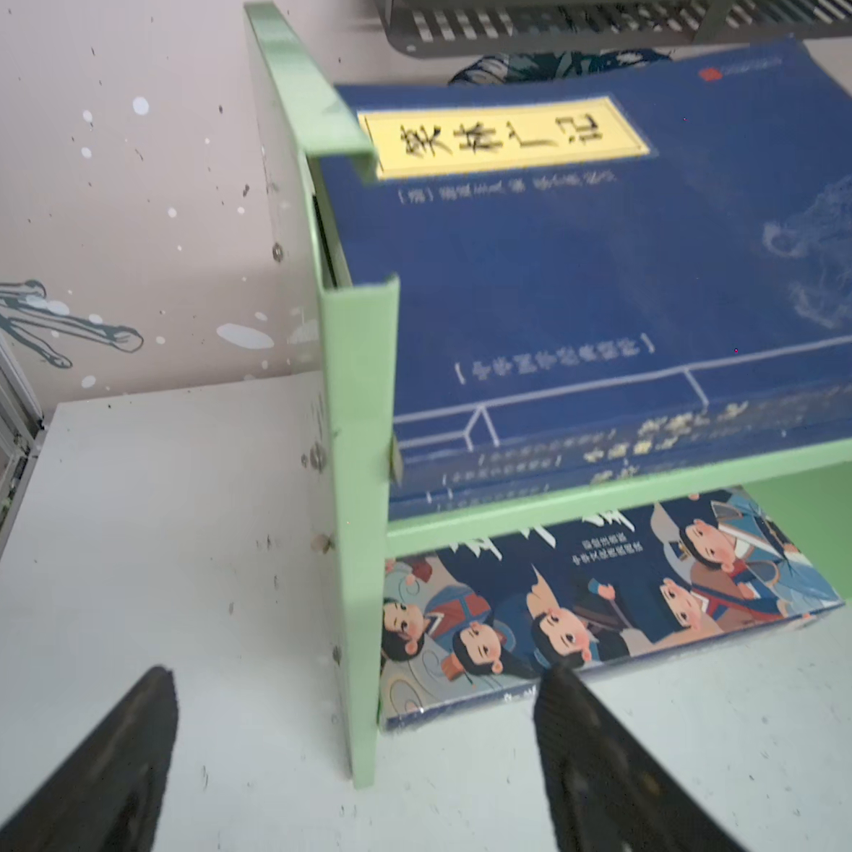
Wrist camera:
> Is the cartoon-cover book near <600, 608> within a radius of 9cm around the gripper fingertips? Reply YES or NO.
NO.
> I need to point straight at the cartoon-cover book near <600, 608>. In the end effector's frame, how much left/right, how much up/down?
Right by 12.3cm / down by 10.2cm.
